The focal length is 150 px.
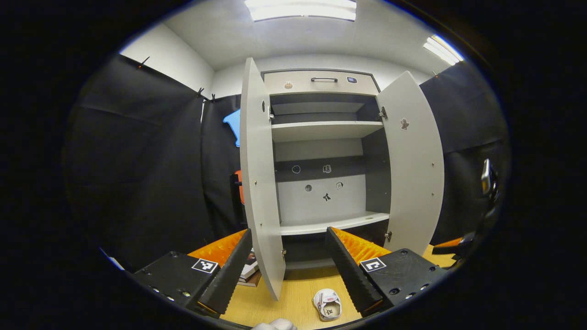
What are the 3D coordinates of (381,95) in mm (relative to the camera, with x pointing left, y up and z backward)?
(-404, 374, -497)

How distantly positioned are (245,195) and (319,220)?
54.2 centimetres

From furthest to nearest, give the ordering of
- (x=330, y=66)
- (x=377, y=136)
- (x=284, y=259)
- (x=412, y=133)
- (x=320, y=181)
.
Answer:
(x=330, y=66)
(x=320, y=181)
(x=377, y=136)
(x=284, y=259)
(x=412, y=133)

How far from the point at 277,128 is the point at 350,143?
0.43 metres

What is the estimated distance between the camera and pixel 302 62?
146.3cm

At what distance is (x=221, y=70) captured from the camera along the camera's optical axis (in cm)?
150.4

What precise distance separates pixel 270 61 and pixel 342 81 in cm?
161.3

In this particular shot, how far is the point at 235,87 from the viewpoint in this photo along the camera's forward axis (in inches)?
57.82

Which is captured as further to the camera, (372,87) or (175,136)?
(175,136)

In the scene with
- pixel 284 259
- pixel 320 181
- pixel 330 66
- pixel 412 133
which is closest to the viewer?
pixel 412 133

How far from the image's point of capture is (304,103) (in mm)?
640

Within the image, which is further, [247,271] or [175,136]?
[175,136]

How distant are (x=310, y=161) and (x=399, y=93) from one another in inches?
22.02

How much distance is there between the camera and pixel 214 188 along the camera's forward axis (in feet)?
3.13

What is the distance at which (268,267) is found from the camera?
0.26m

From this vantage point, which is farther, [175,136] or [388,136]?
[175,136]

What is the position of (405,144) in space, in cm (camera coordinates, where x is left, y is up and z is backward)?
(-41.7, 9.7, -41.5)

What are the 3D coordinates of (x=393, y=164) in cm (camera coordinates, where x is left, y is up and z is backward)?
(-41.2, 1.6, -49.6)

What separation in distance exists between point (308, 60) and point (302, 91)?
1606 mm

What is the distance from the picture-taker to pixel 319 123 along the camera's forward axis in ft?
1.76

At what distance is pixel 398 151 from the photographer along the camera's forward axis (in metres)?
0.46

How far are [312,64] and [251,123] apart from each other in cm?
187.9

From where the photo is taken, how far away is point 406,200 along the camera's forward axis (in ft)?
1.34
